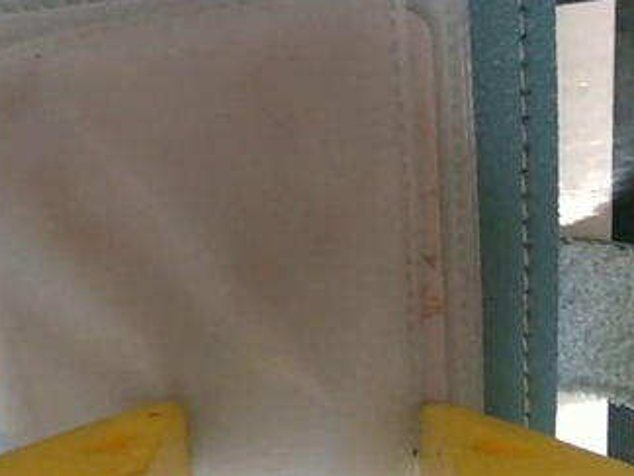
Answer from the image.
In this image, the depth of the spot at (102, 116) is roughly 8.2 centimetres.
The distance from the camera to the spot at (519, 51) is 8.2 centimetres.
The range from the camera to the spot at (186, 445) is 9.3 centimetres.
From the viewpoint of this photo, the spot at (167, 108) is 8.2 centimetres away.
